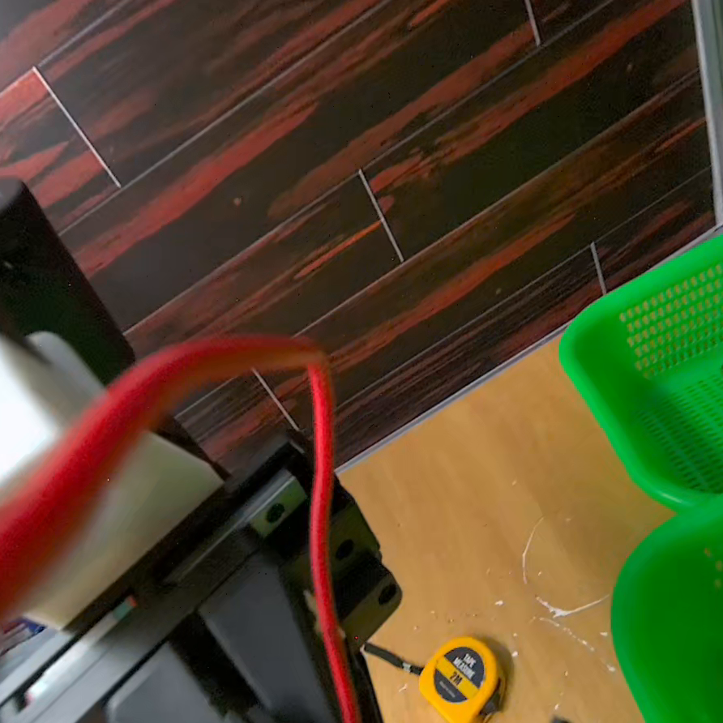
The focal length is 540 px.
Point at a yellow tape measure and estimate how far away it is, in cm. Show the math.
Position in the image: (460, 678)
Edge pixels: (438, 710), (497, 662)
Size in pixels = √((497 − 438)² + (710 − 662)²) = 76 px
Actual size ≈ 5.4 cm
Distance from the camera = focal length × actual size / size in pixels = 540 × 5.4 / 76 = 38.4 cm
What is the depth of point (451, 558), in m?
0.518
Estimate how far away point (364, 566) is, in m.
0.166
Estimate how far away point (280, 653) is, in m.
0.116
